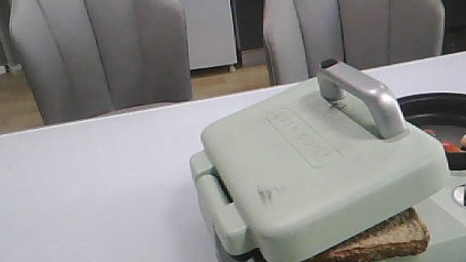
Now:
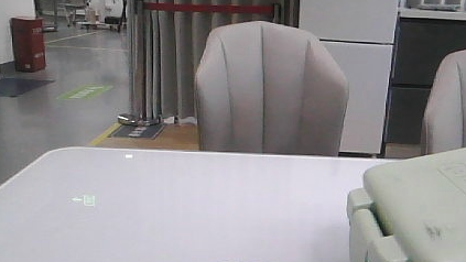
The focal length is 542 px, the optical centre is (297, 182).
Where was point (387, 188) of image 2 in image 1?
[223, 151]
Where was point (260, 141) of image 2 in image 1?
[104, 86]
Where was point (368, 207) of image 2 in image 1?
[209, 172]
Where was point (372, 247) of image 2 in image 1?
[216, 219]
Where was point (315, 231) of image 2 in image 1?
[171, 195]
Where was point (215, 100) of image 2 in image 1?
[40, 52]
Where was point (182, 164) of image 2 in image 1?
[16, 149]
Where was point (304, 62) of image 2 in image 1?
out of view
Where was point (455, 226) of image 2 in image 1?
[283, 184]
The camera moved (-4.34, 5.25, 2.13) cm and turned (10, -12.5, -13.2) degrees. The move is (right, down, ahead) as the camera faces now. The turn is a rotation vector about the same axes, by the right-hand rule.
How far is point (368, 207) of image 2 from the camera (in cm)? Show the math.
In image 1: (209, 172)
Lens distortion: small
Without the rotation = (209, 172) rotated by (-10, 12.5, 13.2) degrees = (321, 260)
Parallax in y = 260 - 207 = 53 px
Pixels from centre = 260 - 182 = 78 px
Depth = (focal length · move down - pixels from centre · move ahead) / parallax = (542 · 5.25 - 78 · 2.13) / 53 = (2845.5 - 166.14) / 53 = 2679.36 / 53 = 50.6 cm
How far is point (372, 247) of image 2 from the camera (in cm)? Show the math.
In image 1: (216, 219)
Lens distortion: small
Without the rotation = (216, 219) rotated by (-10, 12.5, 13.2) degrees = (316, 308)
Parallax in y = 308 - 247 = 61 px
Pixels from centre = 308 - 182 = 126 px
Depth = (focal length · move down - pixels from centre · move ahead) / parallax = (542 · 5.25 - 126 · 2.13) / 61 = (2845.5 - 268.38) / 61 = 2577.12 / 61 = 42.2 cm
